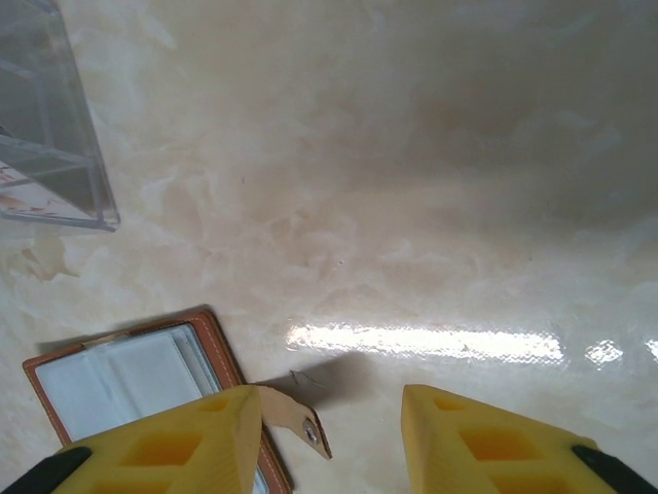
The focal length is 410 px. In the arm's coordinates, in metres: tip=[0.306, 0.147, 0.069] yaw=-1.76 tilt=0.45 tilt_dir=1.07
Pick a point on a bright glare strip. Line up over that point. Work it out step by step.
Bright glare strip: at (422, 343)
Going straight down, the gripper lands at: (400, 302)
Offset right in the picture ≈ 0.008 m
Offset up in the picture ≈ -0.015 m
Picture right, in the arm's axes = (cos(yaw), sin(yaw)) = (cos(-1.76), sin(-1.76)) = (-0.188, -0.982)
Picture up, in the arm's axes = (-sin(yaw), cos(yaw)) = (0.982, -0.188)
Move = offset right × picture right + offset up × picture up = 0.008 × (-0.188, -0.982) + (-0.015) × (0.982, -0.188) = (-0.016, -0.005) m
New position = tip + move = (0.306, 0.147) + (-0.016, -0.005) = (0.290, 0.142) m
Length of the move = √((-0.016)² + (-0.005)²) = 0.017 m
Lined up to begin with (within 0.02 m)? 0.017 < 0.02, so yes
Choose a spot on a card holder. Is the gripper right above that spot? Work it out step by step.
Card holder: at (134, 376)
Going straight down, the gripper lands at: (400, 302)
Offset right in the picture ≈ -0.132 m
Offset up in the picture ≈ -0.062 m
Picture right, in the arm's axes = (cos(yaw), sin(yaw)) = (cos(-1.76), sin(-1.76)) = (-0.188, -0.982)
Picture up, in the arm's axes = (-sin(yaw), cos(yaw)) = (0.982, -0.188)
Move = offset right × picture right + offset up × picture up = -0.132 × (-0.188, -0.982) + (-0.062) × (0.982, -0.188) = (-0.036, 0.141) m
New position = tip + move = (0.306, 0.147) + (-0.036, 0.141) = (0.270, 0.288) m
Length of the move = √((-0.036)² + 0.141²) = 0.146 m
Lined up (within 0.02 m)? 0.146 ≥ 0.02, so no
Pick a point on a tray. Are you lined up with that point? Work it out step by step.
Tray: at (51, 134)
Going straight down, the gripper lands at: (400, 302)
Offset right in the picture ≈ -0.145 m
Offset up in the picture ≈ 0.058 m
Picture right, in the arm's axes = (cos(yaw), sin(yaw)) = (cos(-1.76), sin(-1.76)) = (-0.188, -0.982)
Picture up, in the arm's axes = (-sin(yaw), cos(yaw)) = (0.982, -0.188)
Move = offset right × picture right + offset up × picture up = -0.145 × (-0.188, -0.982) + 0.058 × (0.982, -0.188) = (0.084, 0.131) m
New position = tip + move = (0.306, 0.147) + (0.084, 0.131) = (0.390, 0.278) m
Length of the move = √(0.084² + 0.131²) = 0.156 m
Lined up (within 0.02 m)? 0.156 ≥ 0.02, so no
